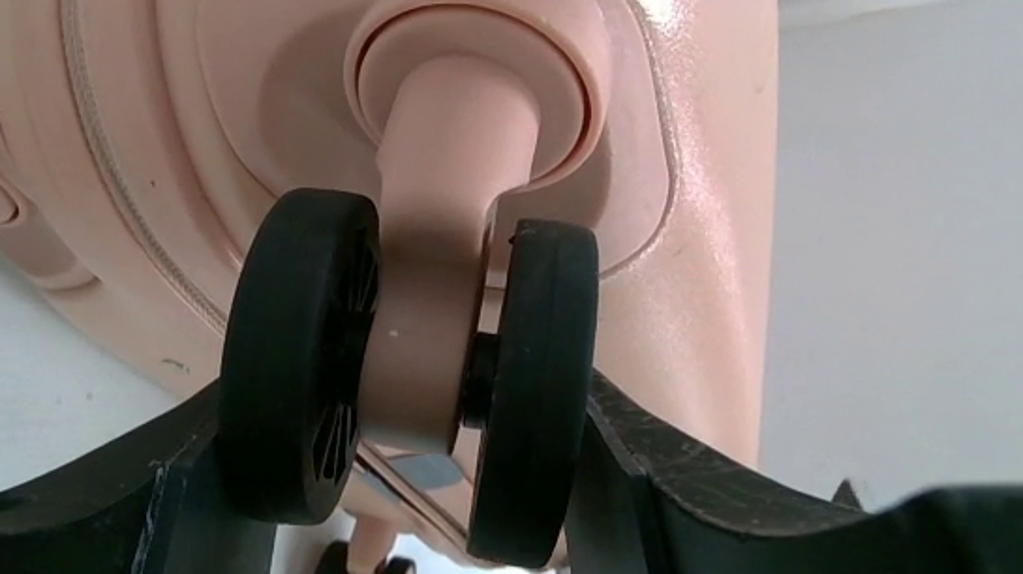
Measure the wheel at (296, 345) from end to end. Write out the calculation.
Physical size ≈ 4.8 cm
Opposite edges: (274, 522), (317, 191)
Size in the image = sqrt((317 - 274)^2 + (522 - 191)^2) = 334 px
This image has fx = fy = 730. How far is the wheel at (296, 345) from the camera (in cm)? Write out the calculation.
Distance from the camera = focal length * physical size / size in the image = 730 * 4.8 / 334 = 10.5 cm
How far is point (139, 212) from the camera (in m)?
0.177
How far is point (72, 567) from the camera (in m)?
0.062
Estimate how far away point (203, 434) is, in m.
0.098
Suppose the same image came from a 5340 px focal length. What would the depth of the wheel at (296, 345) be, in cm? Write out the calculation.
Distance from the camera = focal length * physical size / size in the image = 5340 * 4.8 / 334 = 76.7 cm
